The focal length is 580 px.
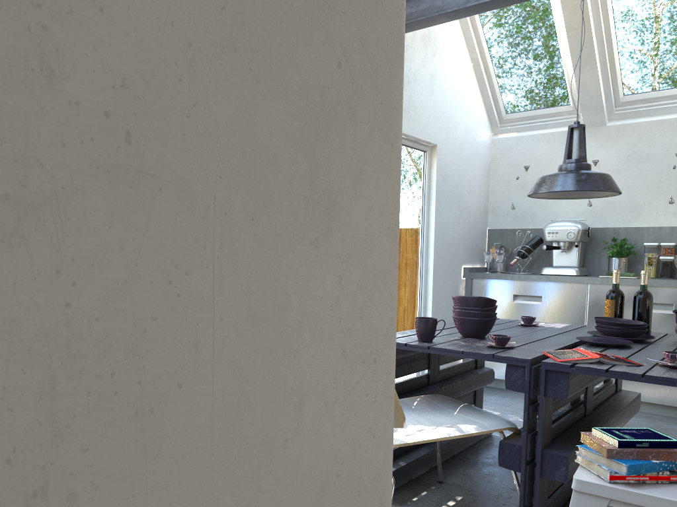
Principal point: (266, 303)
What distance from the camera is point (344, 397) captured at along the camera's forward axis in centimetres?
80

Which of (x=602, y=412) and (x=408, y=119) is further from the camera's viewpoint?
(x=408, y=119)

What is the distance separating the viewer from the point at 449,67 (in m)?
4.91

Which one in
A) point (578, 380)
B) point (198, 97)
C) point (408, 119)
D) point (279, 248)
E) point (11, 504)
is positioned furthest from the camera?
point (408, 119)

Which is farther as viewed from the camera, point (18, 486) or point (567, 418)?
point (567, 418)

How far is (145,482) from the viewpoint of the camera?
1.81ft

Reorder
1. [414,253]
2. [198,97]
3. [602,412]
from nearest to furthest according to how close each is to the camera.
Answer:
[198,97]
[602,412]
[414,253]

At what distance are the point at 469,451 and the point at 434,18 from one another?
2.59 meters

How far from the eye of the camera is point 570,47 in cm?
467

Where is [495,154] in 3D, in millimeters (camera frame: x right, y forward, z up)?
(2257, 5674, 1454)

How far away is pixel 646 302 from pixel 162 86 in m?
3.28

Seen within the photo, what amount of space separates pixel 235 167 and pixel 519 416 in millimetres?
4328

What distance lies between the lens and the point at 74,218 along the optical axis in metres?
0.48

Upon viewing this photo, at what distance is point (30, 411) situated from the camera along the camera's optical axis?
46 cm

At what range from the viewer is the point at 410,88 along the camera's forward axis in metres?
4.45

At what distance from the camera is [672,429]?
13.5 feet

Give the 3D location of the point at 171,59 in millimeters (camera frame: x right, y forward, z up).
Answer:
(-87, 543, 229)

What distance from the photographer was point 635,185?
16.1 feet

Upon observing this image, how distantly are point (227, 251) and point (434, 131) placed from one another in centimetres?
463

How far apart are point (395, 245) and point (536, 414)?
5.91 ft

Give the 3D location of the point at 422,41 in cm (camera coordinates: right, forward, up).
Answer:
(125, 455, 205)

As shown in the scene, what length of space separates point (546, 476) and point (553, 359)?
0.46m

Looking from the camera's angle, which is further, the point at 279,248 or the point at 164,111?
the point at 279,248
